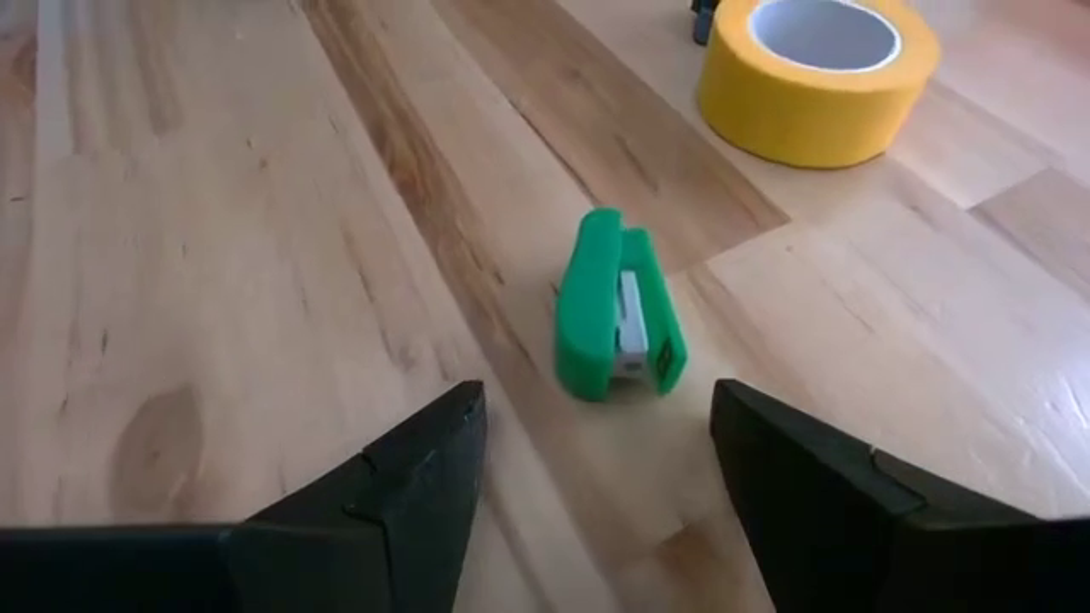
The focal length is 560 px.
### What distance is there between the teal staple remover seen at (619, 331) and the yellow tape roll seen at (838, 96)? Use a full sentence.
The segment joining the teal staple remover seen at (619, 331) and the yellow tape roll seen at (838, 96) has a length of 88 mm.

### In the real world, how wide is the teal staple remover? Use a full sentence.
A grasp on the teal staple remover requires a jaw opening of about 23 mm.

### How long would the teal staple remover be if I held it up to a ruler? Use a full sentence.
The longest measurement of the teal staple remover is around 35 mm.

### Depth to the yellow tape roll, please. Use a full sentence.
In camera coordinates, the yellow tape roll has a depth of 138 mm.

